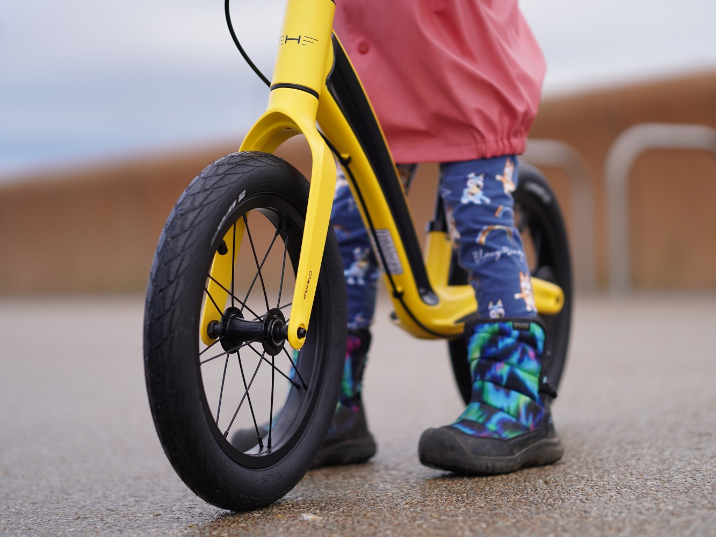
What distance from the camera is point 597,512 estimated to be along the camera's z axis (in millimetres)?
1274

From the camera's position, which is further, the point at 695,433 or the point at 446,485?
the point at 695,433

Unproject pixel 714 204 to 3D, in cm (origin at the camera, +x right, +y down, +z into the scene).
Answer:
(284, -51, 692)

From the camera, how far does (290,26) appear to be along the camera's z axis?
149cm

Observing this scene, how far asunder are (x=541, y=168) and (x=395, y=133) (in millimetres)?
6370

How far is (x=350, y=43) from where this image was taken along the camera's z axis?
5.76 feet

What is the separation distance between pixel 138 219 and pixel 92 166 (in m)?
1.08

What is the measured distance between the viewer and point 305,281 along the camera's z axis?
1.39 meters

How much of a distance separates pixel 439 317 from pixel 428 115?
1.40 feet

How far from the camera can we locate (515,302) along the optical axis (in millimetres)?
1705

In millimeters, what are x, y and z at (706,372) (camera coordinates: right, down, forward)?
(1131, 340, 2821)

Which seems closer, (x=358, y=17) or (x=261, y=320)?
(x=261, y=320)

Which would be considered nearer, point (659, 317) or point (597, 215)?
point (659, 317)

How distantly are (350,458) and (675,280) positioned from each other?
603 centimetres

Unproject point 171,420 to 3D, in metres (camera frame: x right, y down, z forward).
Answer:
(-0.26, 0.21, 1.20)

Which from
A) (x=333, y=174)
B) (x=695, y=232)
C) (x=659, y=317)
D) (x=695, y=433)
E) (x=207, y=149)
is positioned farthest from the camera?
(x=207, y=149)

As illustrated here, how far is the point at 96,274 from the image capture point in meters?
10.7

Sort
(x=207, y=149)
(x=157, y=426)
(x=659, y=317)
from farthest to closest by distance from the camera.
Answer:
(x=207, y=149) > (x=659, y=317) > (x=157, y=426)

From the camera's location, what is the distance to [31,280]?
444 inches

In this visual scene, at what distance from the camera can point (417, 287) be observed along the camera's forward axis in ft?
5.93

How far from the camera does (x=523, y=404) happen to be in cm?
166

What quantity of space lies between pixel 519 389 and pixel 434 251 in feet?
1.53

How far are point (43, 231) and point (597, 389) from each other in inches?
380
